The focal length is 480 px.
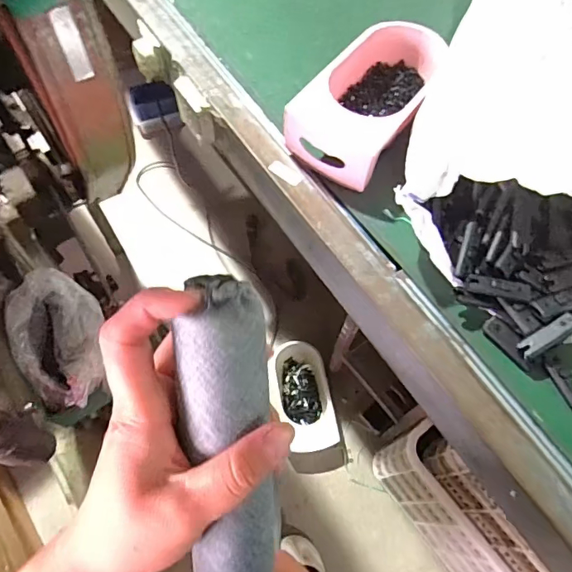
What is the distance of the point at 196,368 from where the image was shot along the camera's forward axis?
0.688ft

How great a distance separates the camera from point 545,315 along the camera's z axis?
1.989 ft

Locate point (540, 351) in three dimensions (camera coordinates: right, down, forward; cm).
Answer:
(32.0, 8.2, 60.0)

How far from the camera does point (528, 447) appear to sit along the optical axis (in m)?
0.567

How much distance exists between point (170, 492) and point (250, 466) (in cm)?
3.7

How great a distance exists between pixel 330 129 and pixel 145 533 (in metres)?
0.590

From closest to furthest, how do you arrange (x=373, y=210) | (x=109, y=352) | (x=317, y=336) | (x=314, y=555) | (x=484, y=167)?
(x=109, y=352) → (x=484, y=167) → (x=373, y=210) → (x=314, y=555) → (x=317, y=336)

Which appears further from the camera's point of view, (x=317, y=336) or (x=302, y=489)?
(x=317, y=336)

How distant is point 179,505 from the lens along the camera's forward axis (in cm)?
20.2

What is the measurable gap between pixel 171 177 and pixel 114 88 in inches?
45.06

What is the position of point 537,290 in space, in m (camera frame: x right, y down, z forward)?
(0.326, 0.005, 0.617)

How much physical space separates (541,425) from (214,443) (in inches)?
20.24

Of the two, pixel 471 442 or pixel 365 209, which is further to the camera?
pixel 365 209

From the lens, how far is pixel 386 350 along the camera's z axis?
2.210 ft

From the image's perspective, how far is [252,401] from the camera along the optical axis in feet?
0.714

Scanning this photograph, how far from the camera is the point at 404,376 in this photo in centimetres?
66.5

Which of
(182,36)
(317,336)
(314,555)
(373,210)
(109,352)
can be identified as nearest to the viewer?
(109,352)

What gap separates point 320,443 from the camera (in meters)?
1.314

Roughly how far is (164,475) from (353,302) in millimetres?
510

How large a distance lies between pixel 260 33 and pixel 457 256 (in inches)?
21.11

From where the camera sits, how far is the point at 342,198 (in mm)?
739

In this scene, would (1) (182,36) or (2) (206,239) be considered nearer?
(1) (182,36)

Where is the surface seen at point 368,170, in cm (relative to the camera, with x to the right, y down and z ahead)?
(11.9, -16.5, 68.2)
